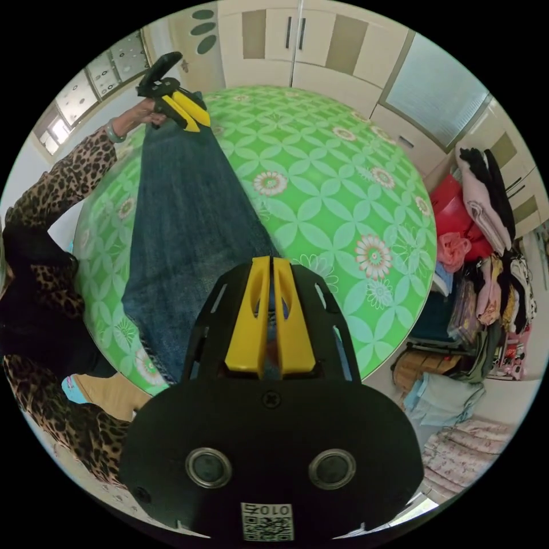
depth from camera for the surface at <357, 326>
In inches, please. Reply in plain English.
In camera coordinates, the surface at <357, 326> has a depth of 9.7 inches.
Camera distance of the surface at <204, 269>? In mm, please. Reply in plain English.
Measured from the camera, the surface at <204, 269> is 234 millimeters away.
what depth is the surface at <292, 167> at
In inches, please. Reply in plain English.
Relative to the camera, the surface at <292, 167> sits at a depth of 11.3 inches.
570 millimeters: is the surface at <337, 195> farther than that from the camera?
no
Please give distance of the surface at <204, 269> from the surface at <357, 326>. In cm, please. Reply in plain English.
Measured point to point, the surface at <204, 269> and the surface at <357, 326> are 26.8 centimeters apart.
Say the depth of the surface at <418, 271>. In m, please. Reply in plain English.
From where the picture was taken, the surface at <418, 271> is about 0.269 meters away.
